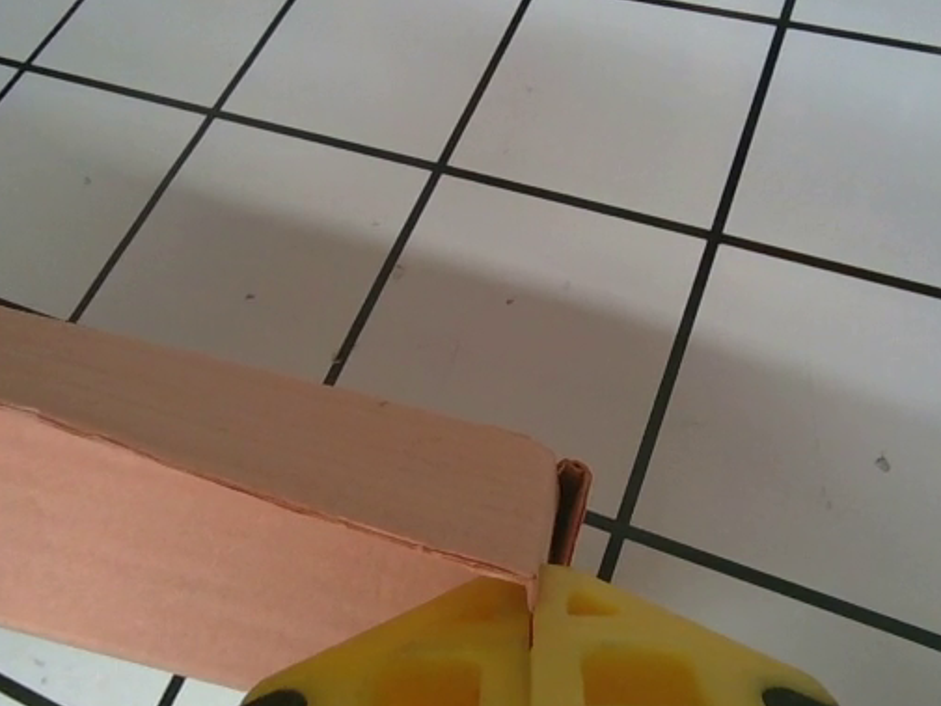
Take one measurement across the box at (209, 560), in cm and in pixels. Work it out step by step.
Physical size ≈ 4.7 cm
Edge pixels: (182, 674), (257, 370)
Apparent size = √((257 − 182)² + (674 − 370)²) = 313 px
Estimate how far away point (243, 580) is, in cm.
9.9
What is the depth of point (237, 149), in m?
0.28
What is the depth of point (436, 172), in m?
0.27
